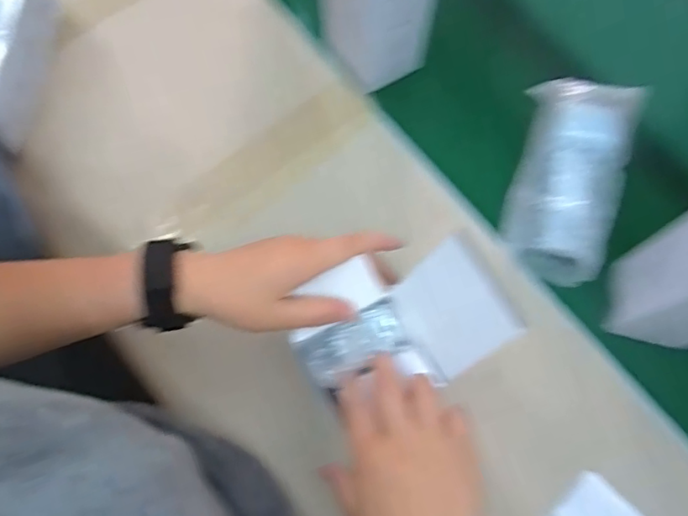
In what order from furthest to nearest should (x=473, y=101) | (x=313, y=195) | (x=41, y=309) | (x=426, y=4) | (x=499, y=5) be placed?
(x=473, y=101) > (x=499, y=5) > (x=313, y=195) > (x=426, y=4) > (x=41, y=309)

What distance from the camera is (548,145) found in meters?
0.555

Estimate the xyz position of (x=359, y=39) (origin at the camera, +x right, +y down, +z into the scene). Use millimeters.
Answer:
(15, -205, 552)

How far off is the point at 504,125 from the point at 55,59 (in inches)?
27.49

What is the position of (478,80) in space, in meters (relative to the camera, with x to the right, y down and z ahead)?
(0.233, -0.306, 0.998)

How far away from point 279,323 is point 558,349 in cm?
30.7

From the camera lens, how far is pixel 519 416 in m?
0.515

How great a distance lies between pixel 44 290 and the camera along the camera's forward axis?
350 millimetres

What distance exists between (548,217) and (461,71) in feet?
1.725

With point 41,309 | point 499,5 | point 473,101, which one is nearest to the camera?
point 41,309

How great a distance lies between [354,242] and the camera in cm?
37.2

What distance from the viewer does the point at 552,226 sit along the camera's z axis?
0.533 m

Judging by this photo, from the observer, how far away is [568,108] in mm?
554

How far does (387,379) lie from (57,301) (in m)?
0.200

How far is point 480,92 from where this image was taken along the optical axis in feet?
3.327

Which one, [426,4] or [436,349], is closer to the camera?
[436,349]

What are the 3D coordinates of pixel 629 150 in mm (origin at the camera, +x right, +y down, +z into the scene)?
(278, -105, 550)

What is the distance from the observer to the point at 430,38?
3.033ft

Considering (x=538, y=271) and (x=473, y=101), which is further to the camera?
(x=473, y=101)

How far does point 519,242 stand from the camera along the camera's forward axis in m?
0.554

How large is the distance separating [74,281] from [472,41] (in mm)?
775

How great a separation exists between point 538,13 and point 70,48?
0.673 metres

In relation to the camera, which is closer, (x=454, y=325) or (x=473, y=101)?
(x=454, y=325)
